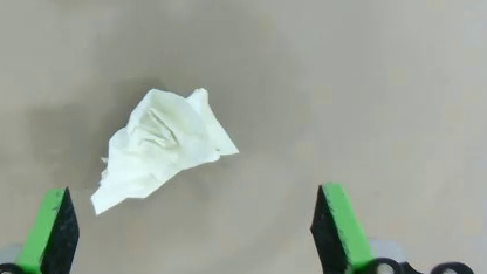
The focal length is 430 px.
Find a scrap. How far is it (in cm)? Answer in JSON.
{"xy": [164, 143], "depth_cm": 21.6}
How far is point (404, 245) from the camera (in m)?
0.274
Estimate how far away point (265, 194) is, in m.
0.248
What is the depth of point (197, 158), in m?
0.221
